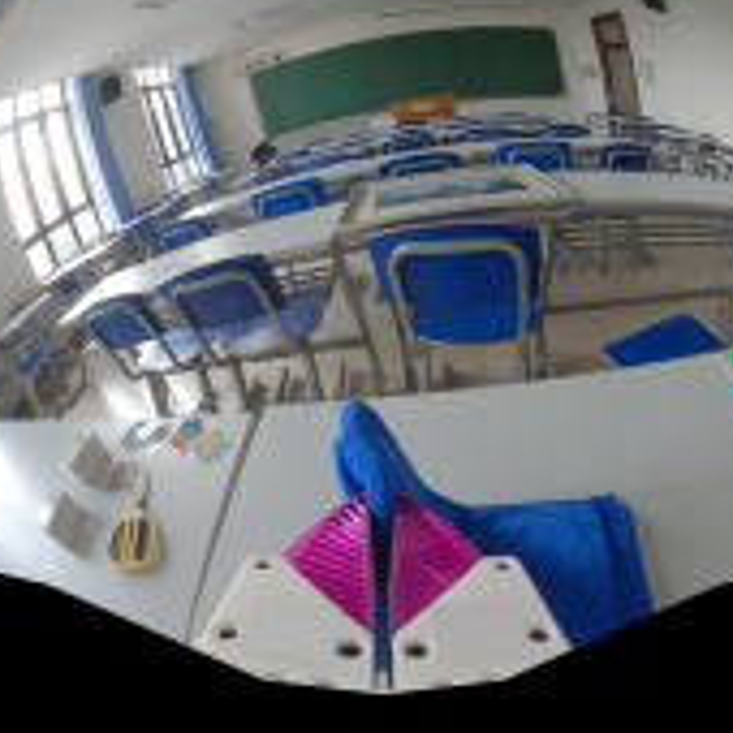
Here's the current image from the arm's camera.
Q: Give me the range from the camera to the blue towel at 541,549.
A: 22.9cm
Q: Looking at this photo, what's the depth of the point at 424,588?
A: 8.9cm
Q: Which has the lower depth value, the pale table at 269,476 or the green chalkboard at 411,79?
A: the pale table
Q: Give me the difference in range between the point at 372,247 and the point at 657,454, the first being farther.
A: 55.6cm
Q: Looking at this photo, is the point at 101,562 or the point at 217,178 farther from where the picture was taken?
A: the point at 217,178
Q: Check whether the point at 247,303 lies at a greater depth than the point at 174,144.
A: no
